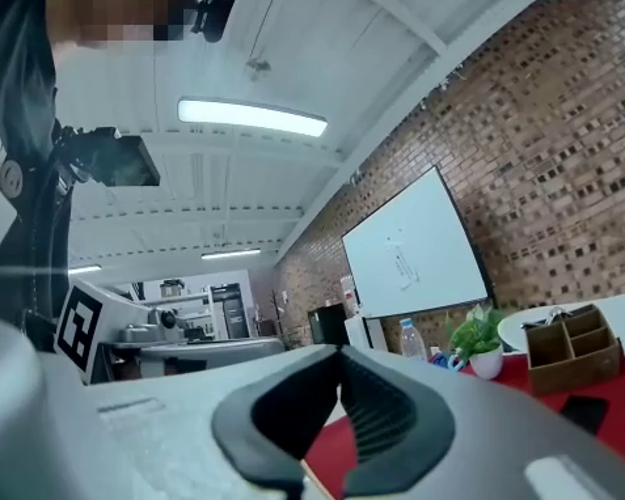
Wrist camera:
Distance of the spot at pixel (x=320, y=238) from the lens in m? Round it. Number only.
3.2
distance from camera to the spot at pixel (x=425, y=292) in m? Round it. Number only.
1.2
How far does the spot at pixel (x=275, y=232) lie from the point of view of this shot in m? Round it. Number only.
4.6
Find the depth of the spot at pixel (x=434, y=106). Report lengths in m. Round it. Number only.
1.3
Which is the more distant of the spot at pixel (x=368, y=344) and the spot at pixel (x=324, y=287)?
spot at pixel (x=324, y=287)
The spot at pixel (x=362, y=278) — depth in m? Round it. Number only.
1.9
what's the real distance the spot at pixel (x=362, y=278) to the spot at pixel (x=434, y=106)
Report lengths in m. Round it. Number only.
1.7
